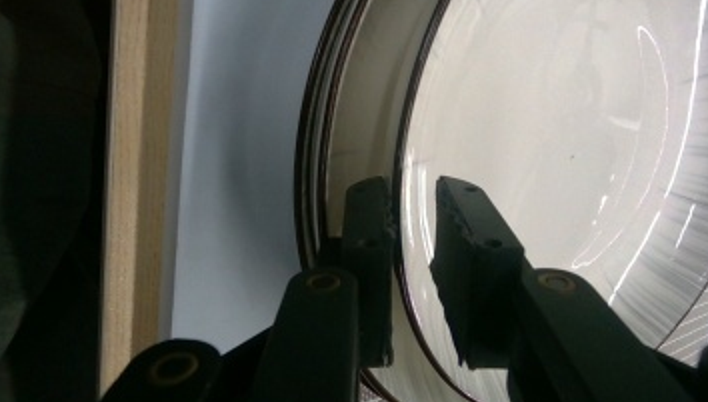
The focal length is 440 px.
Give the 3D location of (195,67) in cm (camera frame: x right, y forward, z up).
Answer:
(-4.0, 11.0, 3.4)

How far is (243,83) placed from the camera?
0.384 feet

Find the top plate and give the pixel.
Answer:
[589,101]

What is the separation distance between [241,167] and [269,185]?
1.0 centimetres

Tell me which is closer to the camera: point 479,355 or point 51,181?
point 479,355

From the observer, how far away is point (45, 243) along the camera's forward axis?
0.183 meters

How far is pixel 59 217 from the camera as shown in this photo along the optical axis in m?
0.186

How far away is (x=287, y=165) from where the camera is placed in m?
0.130

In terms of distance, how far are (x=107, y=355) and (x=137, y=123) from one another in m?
0.071

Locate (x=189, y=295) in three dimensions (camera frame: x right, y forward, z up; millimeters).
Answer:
(-45, 122, -26)

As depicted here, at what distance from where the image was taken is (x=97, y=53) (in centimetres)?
18.7

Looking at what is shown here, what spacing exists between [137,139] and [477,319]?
101 mm

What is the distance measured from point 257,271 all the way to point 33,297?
0.110 meters

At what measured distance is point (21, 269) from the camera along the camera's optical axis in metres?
0.175

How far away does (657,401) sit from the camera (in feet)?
0.160

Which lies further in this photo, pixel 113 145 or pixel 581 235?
pixel 581 235

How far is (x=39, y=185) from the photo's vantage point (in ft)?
0.588

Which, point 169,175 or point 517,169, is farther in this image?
point 517,169
